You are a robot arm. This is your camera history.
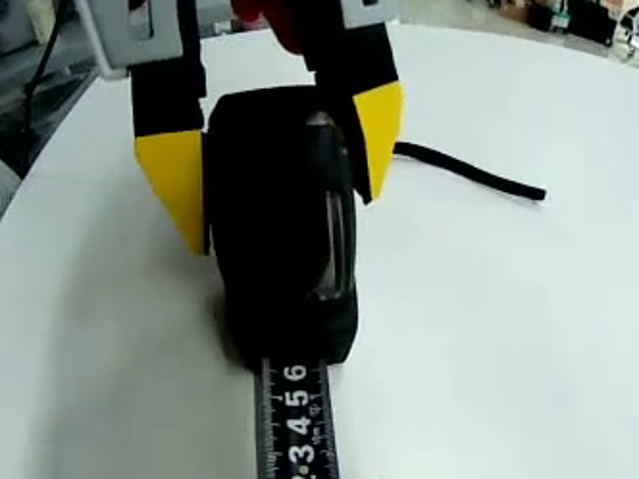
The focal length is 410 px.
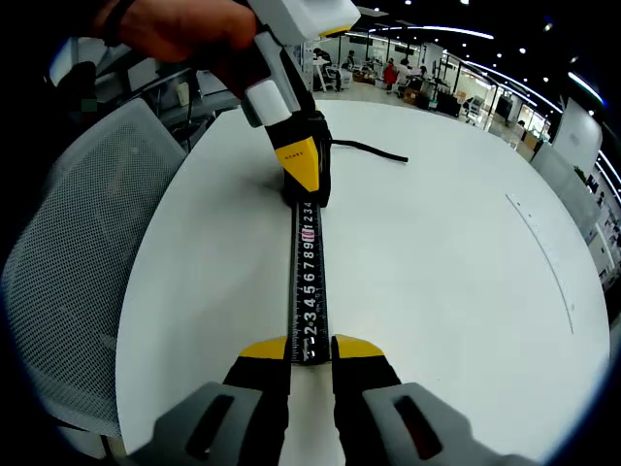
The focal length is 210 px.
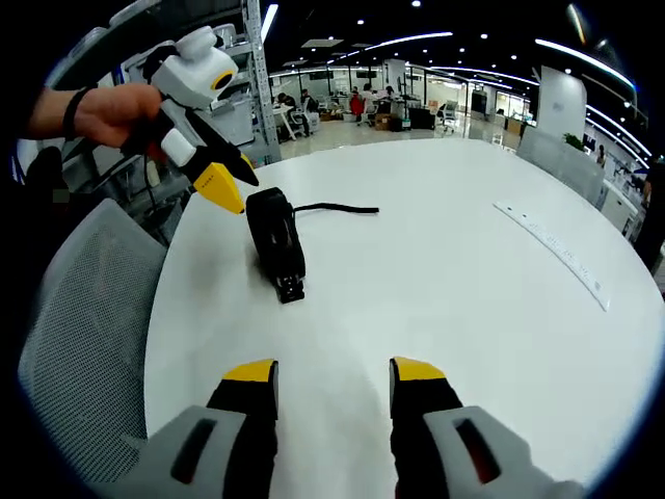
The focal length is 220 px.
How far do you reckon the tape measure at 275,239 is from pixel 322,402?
The distance separating the tape measure at 275,239 and pixel 322,402 is roughly 150 millimetres.

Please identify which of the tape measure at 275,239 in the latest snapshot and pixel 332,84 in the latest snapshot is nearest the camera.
Measured from the camera, the closer of the tape measure at 275,239 in the latest snapshot and pixel 332,84 in the latest snapshot is the tape measure at 275,239 in the latest snapshot.

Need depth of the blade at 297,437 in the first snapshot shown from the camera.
The distance from the camera to the blade at 297,437 in the first snapshot shown comes out to 115 millimetres.

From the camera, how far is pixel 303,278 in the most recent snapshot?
The distance from the camera to pixel 303,278 in the most recent snapshot comes out to 239 millimetres.

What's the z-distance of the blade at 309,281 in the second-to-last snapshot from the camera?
The depth of the blade at 309,281 in the second-to-last snapshot is 147 millimetres.

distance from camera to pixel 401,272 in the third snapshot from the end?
From where the picture was taken, pixel 401,272 in the third snapshot from the end is about 183 millimetres away.

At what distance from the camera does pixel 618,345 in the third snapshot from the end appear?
The scene depth at pixel 618,345 in the third snapshot from the end is 152 millimetres.

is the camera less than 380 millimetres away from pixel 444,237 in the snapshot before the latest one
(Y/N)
Y

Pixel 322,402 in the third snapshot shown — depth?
From where the picture was taken, pixel 322,402 in the third snapshot shown is about 143 millimetres away.

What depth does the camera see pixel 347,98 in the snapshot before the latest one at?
Pixel 347,98 in the snapshot before the latest one is at a depth of 3111 millimetres.

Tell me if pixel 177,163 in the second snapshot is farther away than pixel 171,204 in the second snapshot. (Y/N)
Y

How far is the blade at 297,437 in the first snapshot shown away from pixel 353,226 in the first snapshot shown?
Pixel 353,226 in the first snapshot shown lies at a distance from the blade at 297,437 in the first snapshot shown of about 68 millimetres.

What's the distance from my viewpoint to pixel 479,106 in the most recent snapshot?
The z-distance from the camera to pixel 479,106 in the most recent snapshot is 3568 millimetres.

